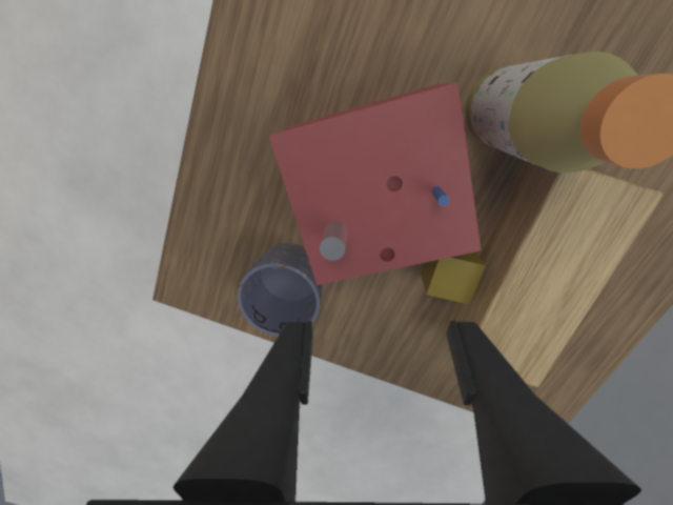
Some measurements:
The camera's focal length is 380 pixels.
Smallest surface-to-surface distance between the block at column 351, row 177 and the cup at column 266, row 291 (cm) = 1.2
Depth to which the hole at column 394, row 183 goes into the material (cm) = 0.6
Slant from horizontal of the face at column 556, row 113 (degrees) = 67
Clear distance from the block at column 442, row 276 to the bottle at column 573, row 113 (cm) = 7.8
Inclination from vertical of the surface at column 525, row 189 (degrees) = 0
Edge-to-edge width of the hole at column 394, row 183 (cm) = 0.9
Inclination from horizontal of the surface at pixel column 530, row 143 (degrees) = 67
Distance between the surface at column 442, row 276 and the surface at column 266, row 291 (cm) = 14.6
